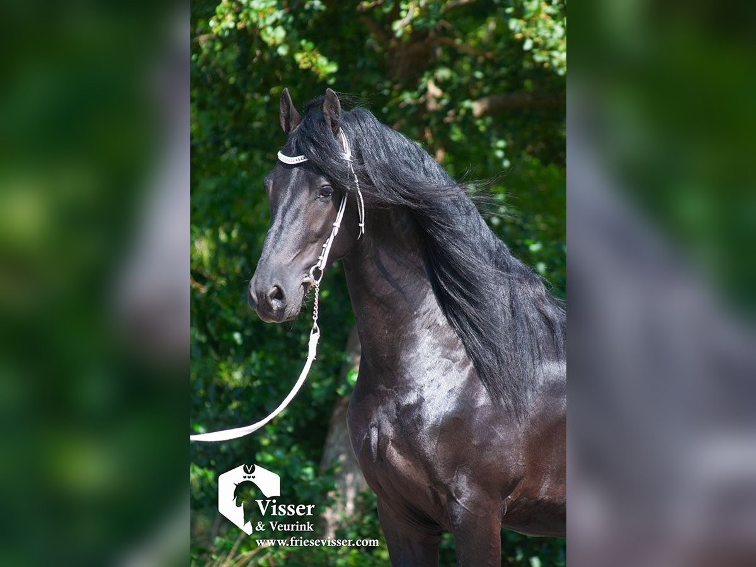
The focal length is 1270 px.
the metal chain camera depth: 12.5 ft
